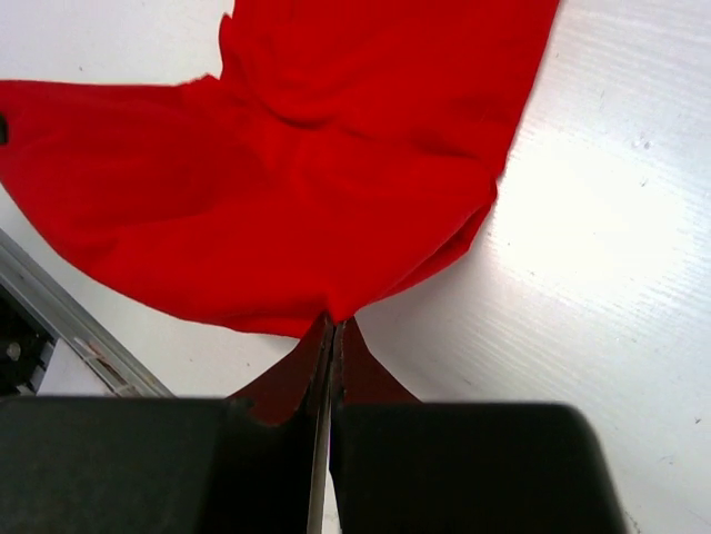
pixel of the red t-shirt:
(333, 167)
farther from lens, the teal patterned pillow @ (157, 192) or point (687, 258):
Teal patterned pillow not found
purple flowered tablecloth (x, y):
Not in frame
